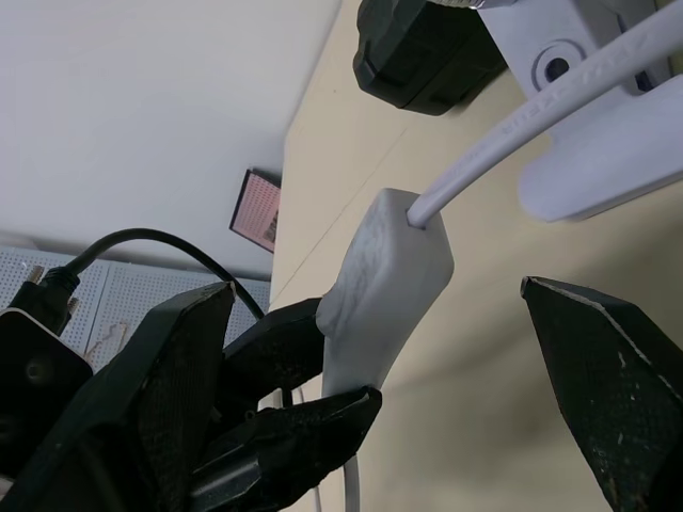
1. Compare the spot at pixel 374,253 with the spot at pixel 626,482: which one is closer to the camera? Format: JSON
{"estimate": "spot at pixel 626,482"}
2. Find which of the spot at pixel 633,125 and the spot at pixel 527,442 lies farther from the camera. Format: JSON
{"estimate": "spot at pixel 527,442"}
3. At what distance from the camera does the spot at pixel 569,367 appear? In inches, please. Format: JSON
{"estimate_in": 3.2}
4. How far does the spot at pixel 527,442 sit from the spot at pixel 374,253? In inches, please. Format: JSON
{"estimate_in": 5.1}
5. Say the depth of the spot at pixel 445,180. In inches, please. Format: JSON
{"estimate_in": 3.2}
